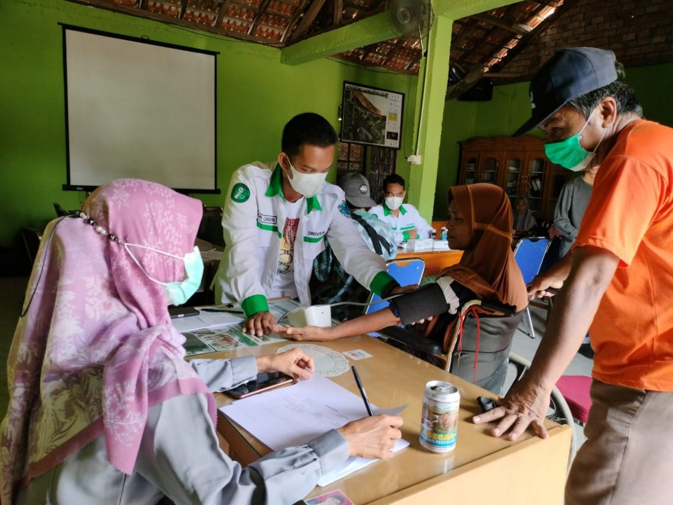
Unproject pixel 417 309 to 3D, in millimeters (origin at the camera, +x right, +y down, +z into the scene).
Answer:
(263, 187, 1520)

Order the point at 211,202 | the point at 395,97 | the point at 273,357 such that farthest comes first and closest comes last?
the point at 395,97, the point at 211,202, the point at 273,357

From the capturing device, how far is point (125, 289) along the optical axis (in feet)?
2.71

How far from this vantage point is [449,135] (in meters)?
8.77

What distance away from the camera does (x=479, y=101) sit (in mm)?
8281

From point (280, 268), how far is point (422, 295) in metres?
0.70

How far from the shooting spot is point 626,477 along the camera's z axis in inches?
40.6

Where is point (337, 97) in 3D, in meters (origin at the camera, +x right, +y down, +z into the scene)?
(0.01, -2.49, 7.47)

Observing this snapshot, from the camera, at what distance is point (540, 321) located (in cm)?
454

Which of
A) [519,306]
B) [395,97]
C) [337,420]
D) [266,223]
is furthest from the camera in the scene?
[395,97]

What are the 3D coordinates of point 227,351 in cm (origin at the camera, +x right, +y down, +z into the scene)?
(-32, 29, 136)

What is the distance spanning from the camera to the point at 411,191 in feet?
16.8

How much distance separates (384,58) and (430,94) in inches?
129

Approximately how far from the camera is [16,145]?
526 centimetres

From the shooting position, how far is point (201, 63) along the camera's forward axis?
619 cm

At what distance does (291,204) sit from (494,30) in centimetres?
698

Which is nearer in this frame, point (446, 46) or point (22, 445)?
point (22, 445)

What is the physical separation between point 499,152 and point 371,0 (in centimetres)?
330

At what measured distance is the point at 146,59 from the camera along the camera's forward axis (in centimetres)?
581

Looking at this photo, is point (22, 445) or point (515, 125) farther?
point (515, 125)

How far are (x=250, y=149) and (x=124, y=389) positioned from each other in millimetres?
6473

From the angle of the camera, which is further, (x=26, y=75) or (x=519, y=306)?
(x=26, y=75)

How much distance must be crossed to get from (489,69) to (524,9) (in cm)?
119
